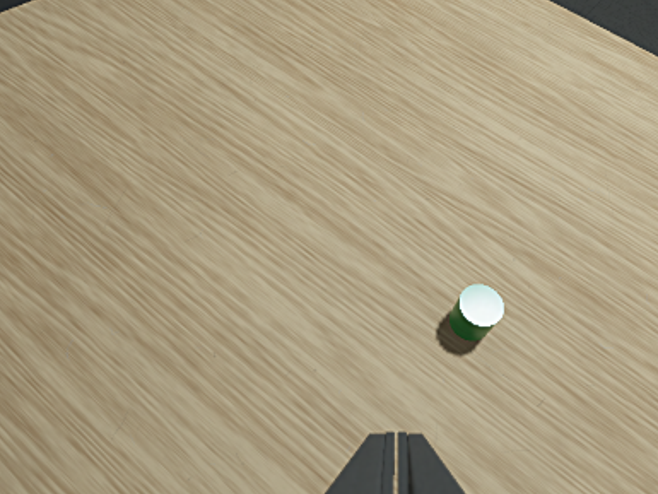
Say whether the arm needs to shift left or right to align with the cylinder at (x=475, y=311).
The answer is right.
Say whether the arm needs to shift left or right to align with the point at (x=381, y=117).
The answer is left.
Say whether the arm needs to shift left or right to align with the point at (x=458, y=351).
The answer is right.
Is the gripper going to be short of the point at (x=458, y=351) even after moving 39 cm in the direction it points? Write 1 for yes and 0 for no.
0
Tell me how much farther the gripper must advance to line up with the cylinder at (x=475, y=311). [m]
0.177 m or so.
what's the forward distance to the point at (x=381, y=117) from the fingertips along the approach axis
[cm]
Around 29.5 cm to go.
